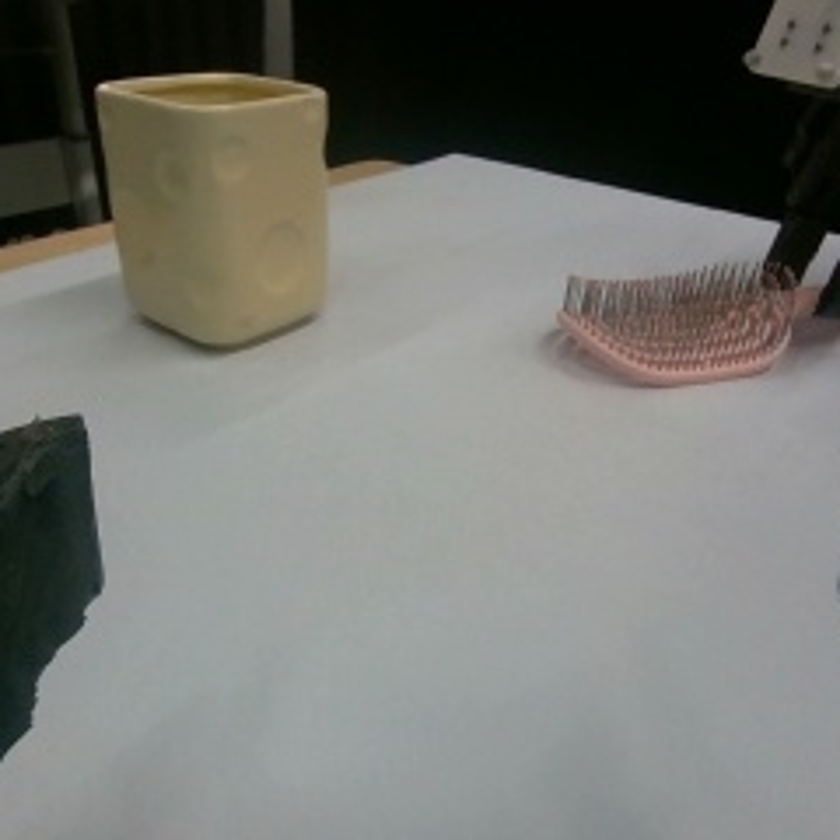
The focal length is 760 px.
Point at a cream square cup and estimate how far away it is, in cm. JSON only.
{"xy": [211, 134], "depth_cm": 30.3}
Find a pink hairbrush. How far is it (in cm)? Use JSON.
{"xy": [691, 327], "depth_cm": 36.9}
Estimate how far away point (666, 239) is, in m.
0.537
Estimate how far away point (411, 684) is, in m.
0.203
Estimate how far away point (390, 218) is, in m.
0.548
